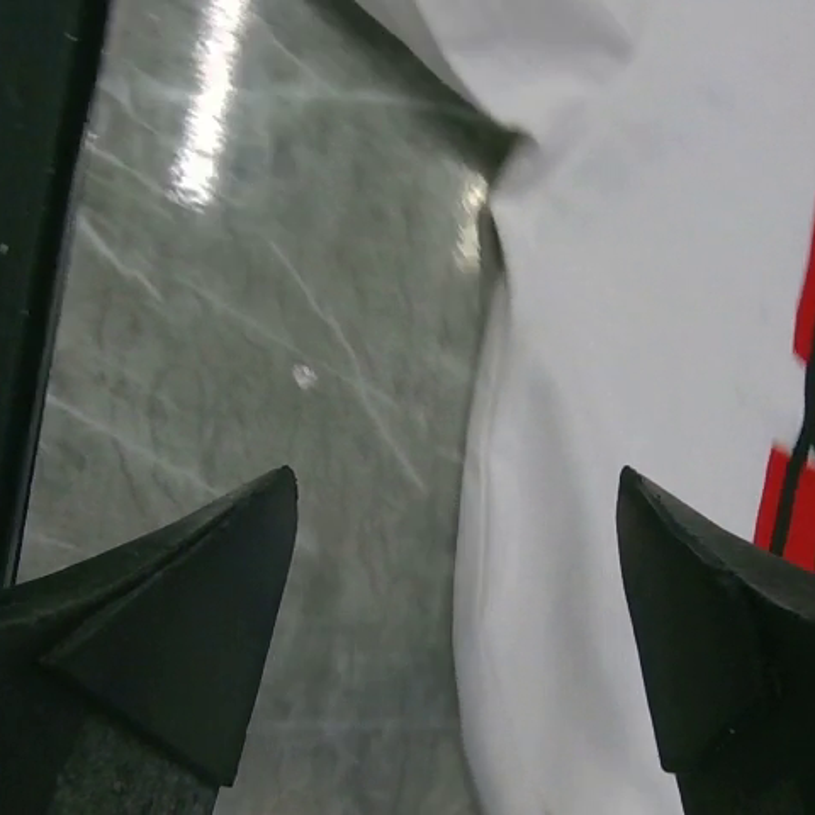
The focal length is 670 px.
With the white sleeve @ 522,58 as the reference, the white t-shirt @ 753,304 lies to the right in the picture.
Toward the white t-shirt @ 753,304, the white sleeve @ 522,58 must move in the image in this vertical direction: down.
